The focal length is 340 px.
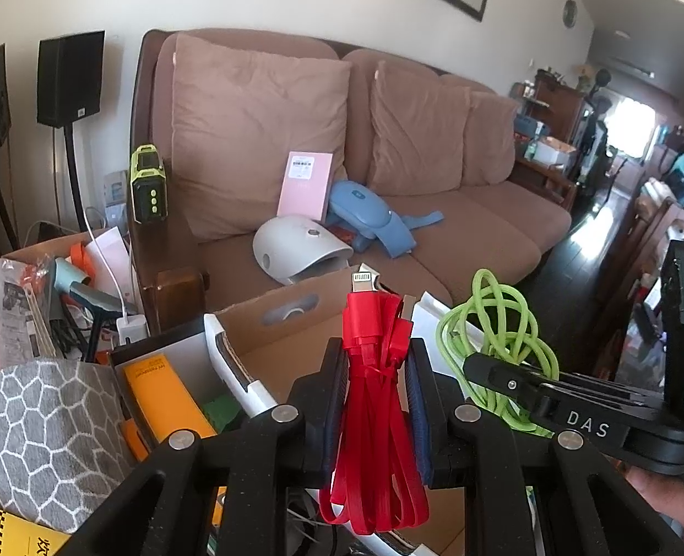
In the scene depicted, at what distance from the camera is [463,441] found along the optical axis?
0.237 ft

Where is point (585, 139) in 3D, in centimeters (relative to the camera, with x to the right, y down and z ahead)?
(234.2, -134.1, 247.8)

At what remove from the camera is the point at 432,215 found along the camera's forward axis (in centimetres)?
103.6

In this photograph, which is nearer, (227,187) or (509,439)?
(509,439)

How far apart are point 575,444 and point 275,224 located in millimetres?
710

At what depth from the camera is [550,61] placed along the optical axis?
2.123m

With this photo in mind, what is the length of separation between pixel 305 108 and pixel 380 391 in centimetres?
91.2

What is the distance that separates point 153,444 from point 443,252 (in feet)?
2.934

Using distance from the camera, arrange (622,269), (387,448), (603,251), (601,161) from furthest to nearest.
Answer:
(601,161)
(603,251)
(622,269)
(387,448)

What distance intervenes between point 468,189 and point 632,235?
106.6 cm

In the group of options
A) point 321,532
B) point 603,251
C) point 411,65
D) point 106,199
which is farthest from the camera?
point 603,251

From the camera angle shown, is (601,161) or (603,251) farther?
(601,161)

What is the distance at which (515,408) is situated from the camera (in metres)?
0.171

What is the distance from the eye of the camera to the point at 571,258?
2200 mm

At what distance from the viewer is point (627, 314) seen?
1.248 m

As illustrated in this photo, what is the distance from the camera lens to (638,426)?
83mm

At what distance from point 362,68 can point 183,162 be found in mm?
684

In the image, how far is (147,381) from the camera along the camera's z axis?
0.688ft

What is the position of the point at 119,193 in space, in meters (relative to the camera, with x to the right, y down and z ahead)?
(-0.601, -0.215, 0.750)

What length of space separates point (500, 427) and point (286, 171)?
0.830m

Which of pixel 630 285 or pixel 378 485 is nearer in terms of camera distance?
pixel 378 485

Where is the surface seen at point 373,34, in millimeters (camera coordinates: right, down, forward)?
(107, -998, 1137)

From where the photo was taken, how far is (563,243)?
7.840ft
